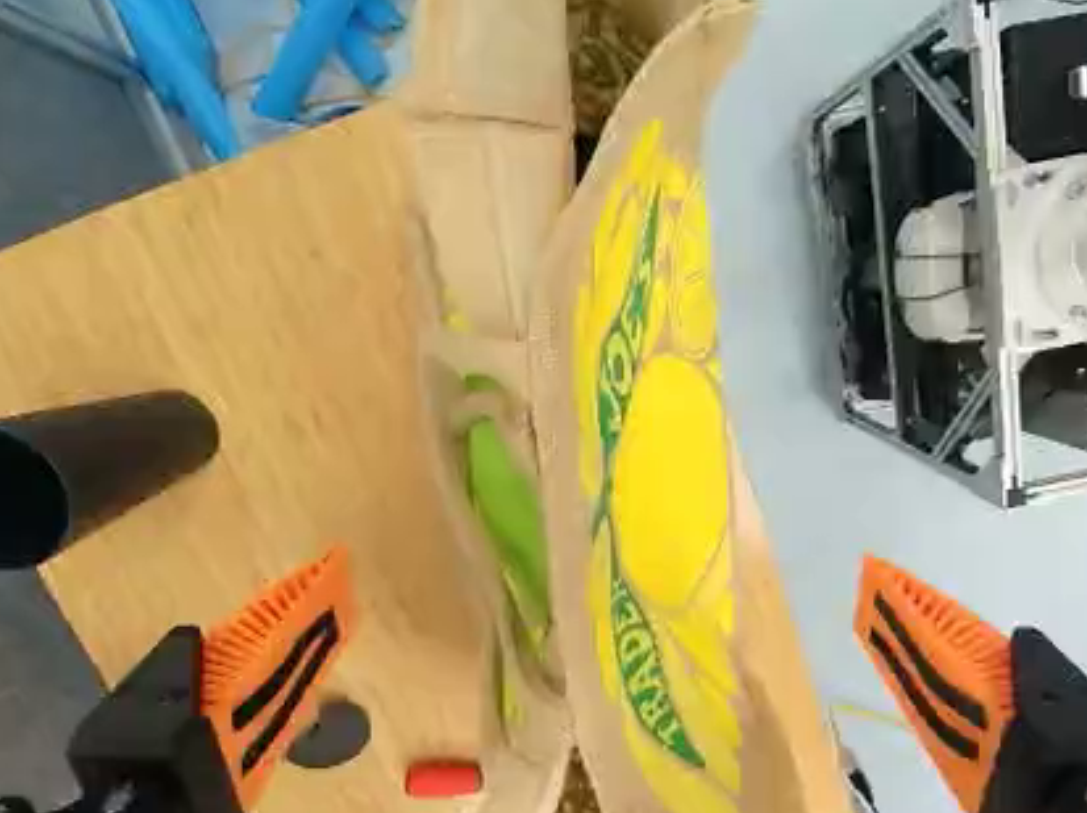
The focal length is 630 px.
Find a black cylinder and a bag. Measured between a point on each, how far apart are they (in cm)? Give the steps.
Black cylinder: pixel (69, 472), depth ~ 35.3 cm
Bag: pixel (672, 488), depth ~ 41.5 cm
Difference across the image ~ 34.8 cm
Depth difference = 41.5 - 35.3 = 6.2 cm
Straight-line distance = sqrt(difference across the image**2 + depth difference**2) = sqrt(34.8**2 + 6.2**2) = 35.3 cm
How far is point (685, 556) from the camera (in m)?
0.44
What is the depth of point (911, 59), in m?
0.73
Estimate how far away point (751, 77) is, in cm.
112.4
